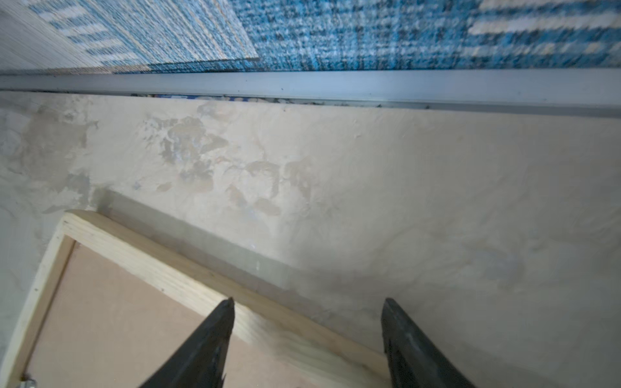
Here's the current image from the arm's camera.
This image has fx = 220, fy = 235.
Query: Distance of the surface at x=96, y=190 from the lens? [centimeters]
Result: Roughly 19.1 cm from the viewpoint.
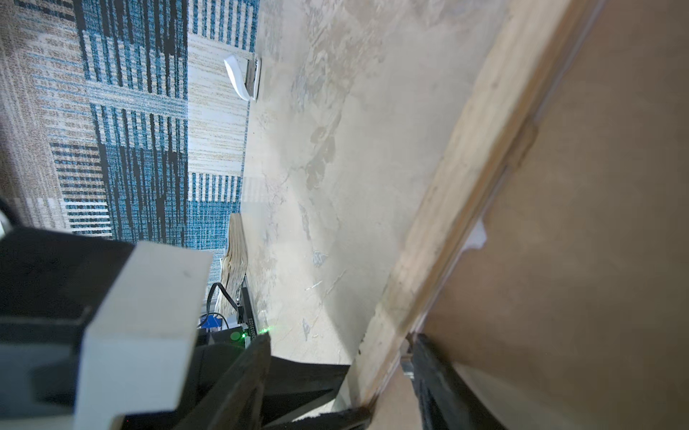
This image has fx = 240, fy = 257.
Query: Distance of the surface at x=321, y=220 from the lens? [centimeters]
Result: Roughly 20.1 cm from the viewpoint.
